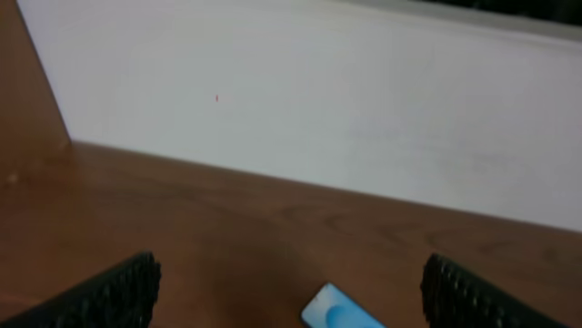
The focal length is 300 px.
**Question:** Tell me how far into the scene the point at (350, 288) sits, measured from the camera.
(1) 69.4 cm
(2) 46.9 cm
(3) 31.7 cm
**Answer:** 2

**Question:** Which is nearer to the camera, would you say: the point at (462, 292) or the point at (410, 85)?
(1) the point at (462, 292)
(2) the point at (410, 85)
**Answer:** 1

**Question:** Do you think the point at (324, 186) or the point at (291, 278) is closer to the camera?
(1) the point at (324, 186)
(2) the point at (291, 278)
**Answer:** 2

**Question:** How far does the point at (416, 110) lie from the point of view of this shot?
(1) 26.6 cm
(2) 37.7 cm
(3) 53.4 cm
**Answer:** 3

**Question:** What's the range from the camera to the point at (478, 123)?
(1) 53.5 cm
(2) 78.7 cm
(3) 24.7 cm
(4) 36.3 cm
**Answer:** 1

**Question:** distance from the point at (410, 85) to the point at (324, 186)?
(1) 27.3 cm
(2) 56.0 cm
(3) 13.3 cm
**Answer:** 1

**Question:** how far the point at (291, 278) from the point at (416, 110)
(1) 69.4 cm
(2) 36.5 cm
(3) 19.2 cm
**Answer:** 2

